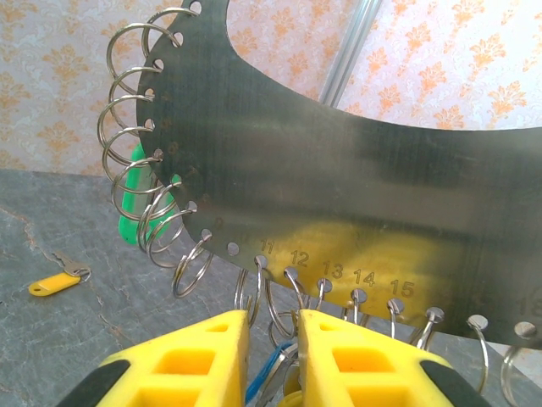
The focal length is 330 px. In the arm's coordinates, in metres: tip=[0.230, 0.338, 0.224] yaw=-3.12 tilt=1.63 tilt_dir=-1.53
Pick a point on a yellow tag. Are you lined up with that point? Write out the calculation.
Yellow tag: at (59, 281)
Where the gripper would land if lowered vertically: below the picture
Error right in the picture ≈ -0.161 m
Error up in the picture ≈ 0.207 m
Picture right, in the arm's axes = (cos(yaw), sin(yaw)) = (cos(-3.12), sin(-3.12)) = (-1.000, -0.022)
Picture up, in the arm's axes = (-sin(yaw), cos(yaw)) = (0.022, -1.000)
Move = error right × picture right + error up × picture up = -0.161 × (-1.000, -0.022) + 0.207 × (0.022, -1.000) = (0.166, -0.203) m
New position = tip + move = (0.230, 0.338) + (0.166, -0.203) = (0.396, 0.135) m
Length of the move = √(0.166² + (-0.203)²) = 0.262 m
Lined up (within 0.02 m)? 0.262 ≥ 0.02, so no
